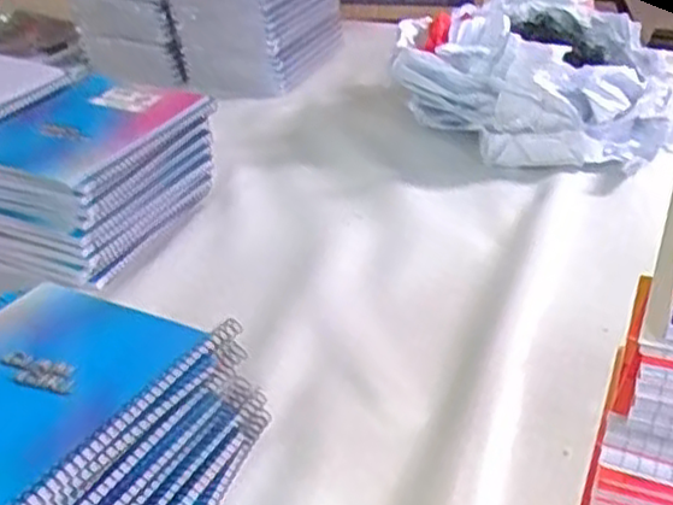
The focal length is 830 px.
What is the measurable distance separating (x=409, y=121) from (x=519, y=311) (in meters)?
0.425

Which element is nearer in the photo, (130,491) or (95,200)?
(130,491)

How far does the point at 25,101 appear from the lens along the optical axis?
0.863 metres

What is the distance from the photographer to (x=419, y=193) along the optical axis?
90.3 centimetres

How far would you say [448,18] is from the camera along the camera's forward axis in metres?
1.006

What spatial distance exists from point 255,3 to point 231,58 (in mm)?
97

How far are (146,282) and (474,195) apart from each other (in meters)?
0.353

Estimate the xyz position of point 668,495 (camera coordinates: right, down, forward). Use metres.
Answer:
(0.126, 0.092, 0.314)

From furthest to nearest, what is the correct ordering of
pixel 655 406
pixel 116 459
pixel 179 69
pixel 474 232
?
pixel 179 69 > pixel 474 232 > pixel 116 459 > pixel 655 406

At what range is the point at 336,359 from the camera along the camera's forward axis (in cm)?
65.5

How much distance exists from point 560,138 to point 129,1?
65.6 centimetres

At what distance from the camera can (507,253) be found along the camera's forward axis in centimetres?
77.9

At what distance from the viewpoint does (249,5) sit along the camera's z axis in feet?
3.595

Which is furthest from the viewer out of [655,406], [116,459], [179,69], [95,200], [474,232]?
[179,69]

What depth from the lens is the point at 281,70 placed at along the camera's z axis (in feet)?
3.786

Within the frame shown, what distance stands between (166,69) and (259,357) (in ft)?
2.228

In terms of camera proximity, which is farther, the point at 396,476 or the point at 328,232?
the point at 328,232

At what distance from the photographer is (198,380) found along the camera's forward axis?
1.731 ft

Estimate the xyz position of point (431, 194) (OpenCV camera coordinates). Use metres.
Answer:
(0.103, -0.062, 0.897)

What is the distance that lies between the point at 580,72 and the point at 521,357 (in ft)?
1.301

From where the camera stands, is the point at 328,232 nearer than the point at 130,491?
No

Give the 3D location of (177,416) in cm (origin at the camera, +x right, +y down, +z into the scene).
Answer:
(-9.9, 10.2, 52.2)

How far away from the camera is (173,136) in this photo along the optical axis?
0.809 m
